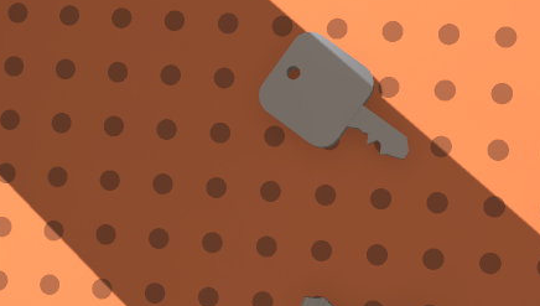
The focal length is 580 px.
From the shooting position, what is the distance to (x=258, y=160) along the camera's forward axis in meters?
0.174

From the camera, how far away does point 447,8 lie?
0.548 feet

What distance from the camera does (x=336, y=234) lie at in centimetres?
16.7

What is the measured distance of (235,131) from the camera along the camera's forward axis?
17.7 centimetres

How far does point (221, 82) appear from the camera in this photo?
0.179 meters

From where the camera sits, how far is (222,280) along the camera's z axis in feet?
0.567
